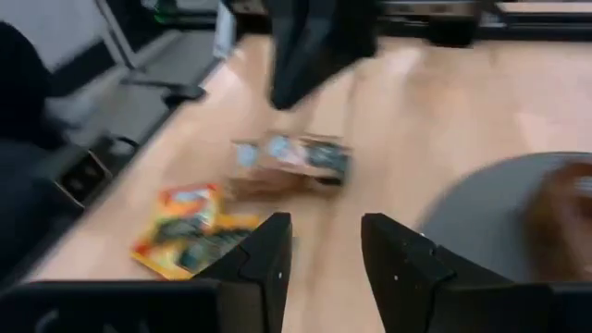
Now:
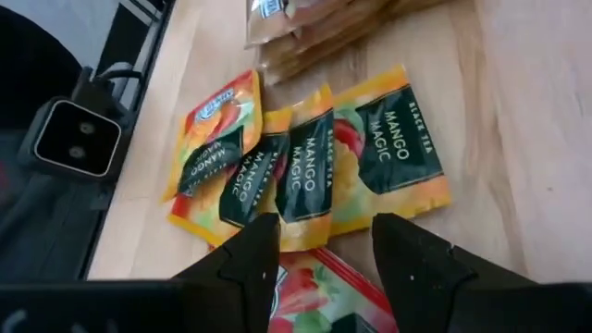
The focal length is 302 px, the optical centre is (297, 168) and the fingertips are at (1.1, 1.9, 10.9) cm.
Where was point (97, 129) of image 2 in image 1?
[96, 174]
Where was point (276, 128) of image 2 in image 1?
[225, 227]
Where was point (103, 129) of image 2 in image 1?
[98, 175]
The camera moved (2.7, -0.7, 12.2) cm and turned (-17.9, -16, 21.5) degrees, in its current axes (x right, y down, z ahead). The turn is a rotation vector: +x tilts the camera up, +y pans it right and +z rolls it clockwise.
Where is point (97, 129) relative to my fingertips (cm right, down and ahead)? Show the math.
In image 1: (96, 174)
Lens distortion: small
Corrected for the turn = (96, 174) rotated by (17.9, 16, -21.5) degrees = (196, 136)
Parallax in x = 196 - 97 = 99 px
Pixels from centre = 196 - 297 = -101 px
Depth = (focal length * move right - pixels from centre * move ahead) / parallax = (302 * 2.7 - (-101) * 12.2) / 99 = (815.4 - (-1232.2)) / 99 = 2047.6 / 99 = 20.7 cm
Right of the camera ≈ -14.0 cm
Down from the camera ≈ -2.7 cm
Offset = (right, down, depth) - fingertips = (-14.0, -2.7, 20.7) - (1.1, 1.9, 10.9) = (-15.1, -4.6, 9.8) cm
Is that point where the fingertips would close? no
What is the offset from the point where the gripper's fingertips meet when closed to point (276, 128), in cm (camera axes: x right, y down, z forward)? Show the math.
In image 1: (225, 227)
Lens distortion: small
Corrected for the turn = (225, 227) rotated by (17.9, 16, -21.5) degrees = (318, 139)
Parallax in x = 318 - 276 = 42 px
Pixels from centre = 318 - 297 = 21 px
Depth = (focal length * move right - pixels from centre * move ahead) / parallax = (302 * 2.7 - 21 * 12.2) / 42 = (815.4 - 256.2) / 42 = 559.2 / 42 = 13.3 cm
Right of the camera = (x - centre x) * depth / focal length = (276 - 297) * 13.3 / 302 = -0.9 cm
Down from the camera = (y - centre y) * depth / focal length = (128 - 168) * 13.3 / 302 = -1.8 cm
Offset = (right, down, depth) - fingertips = (-0.9, -1.8, 13.3) - (1.1, 1.9, 10.9) = (-2.0, -3.7, 2.4) cm
Is that point where the fingertips would close? no
